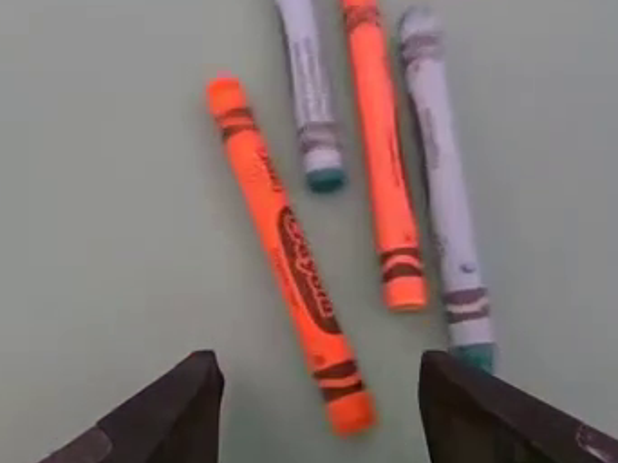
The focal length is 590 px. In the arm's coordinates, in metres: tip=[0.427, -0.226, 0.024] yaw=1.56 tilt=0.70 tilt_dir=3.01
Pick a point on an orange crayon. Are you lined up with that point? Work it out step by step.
Orange crayon: pixel (288, 250)
Where the gripper would land if it went straight down: (312, 390)
Gap right in the picture ~ -0.005 m
Gap up in the picture ~ 0.028 m
Picture right, in the arm's axes = (cos(yaw), sin(yaw)) = (cos(1.56), sin(1.56)) = (0.011, 1.000)
Picture up, in the arm's axes = (-sin(yaw), cos(yaw)) = (-1.000, 0.011)
Move = gap right * picture right + gap up * picture up = -0.005 * (0.011, 1.000) + 0.028 * (-1.000, 0.011) = (-0.028, -0.005) m
Target = tip + move = (0.427, -0.226) + (-0.028, -0.005) = (0.399, -0.231) m
Distance to move = sqrt((-0.028)**2 + (-0.005)**2) = 0.028 m
Lined up (within 0.02 m)? 0.028 >= 0.02, so no
